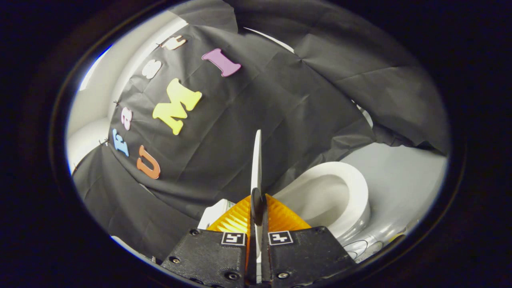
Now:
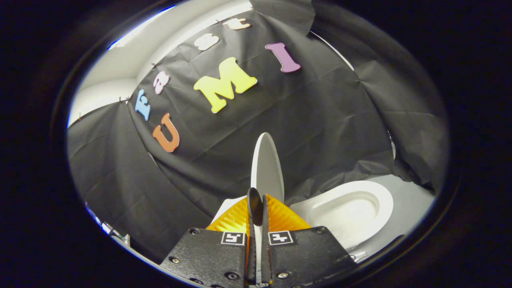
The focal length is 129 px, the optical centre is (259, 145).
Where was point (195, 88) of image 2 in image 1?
[154, 116]
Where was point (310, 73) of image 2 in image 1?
[252, 68]
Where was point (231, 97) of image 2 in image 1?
[185, 116]
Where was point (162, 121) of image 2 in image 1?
[140, 153]
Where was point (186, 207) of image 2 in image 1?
[191, 224]
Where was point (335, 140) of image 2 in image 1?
[299, 125]
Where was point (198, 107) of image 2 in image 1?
[163, 133]
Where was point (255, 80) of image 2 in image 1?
[200, 93]
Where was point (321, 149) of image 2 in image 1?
[288, 138]
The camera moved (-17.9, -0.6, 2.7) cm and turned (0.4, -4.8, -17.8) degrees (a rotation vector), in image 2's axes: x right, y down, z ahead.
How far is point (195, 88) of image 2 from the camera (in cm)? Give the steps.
Match in image 1: (154, 116)
Lens distortion: too large to triangulate
Depth by eye ≈ 81.7 cm
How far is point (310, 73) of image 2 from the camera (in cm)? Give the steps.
Match in image 1: (252, 68)
Lens distortion: too large to triangulate
Depth by eye ≈ 73.1 cm
